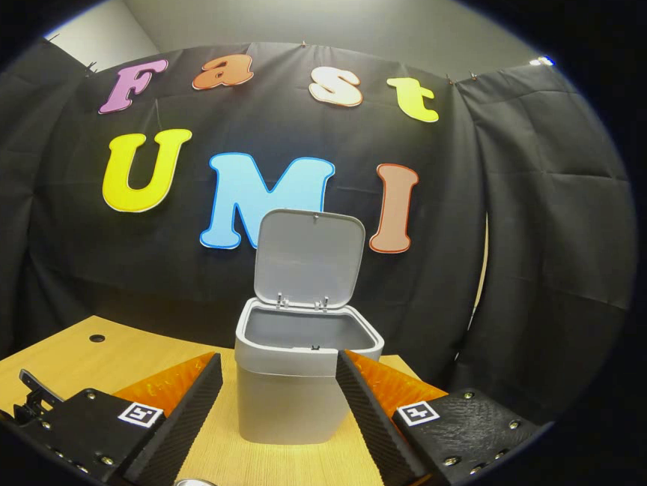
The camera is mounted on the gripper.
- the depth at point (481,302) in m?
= 0.663
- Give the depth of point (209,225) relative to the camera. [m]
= 0.578
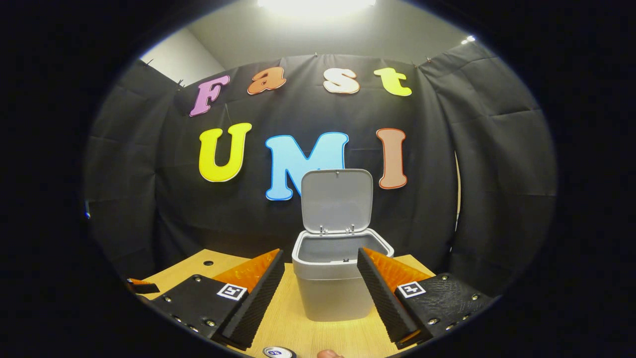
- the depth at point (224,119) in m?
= 0.609
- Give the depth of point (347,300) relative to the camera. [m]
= 0.255
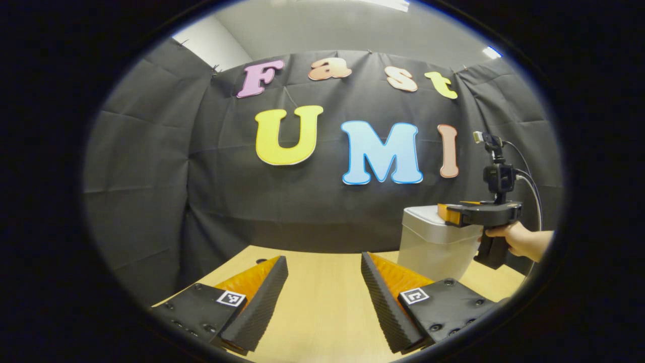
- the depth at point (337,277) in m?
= 0.500
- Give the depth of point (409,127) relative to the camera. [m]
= 0.590
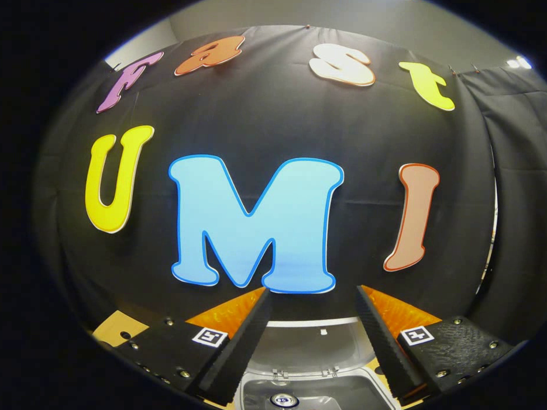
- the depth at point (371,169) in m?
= 0.325
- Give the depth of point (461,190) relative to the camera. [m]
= 0.321
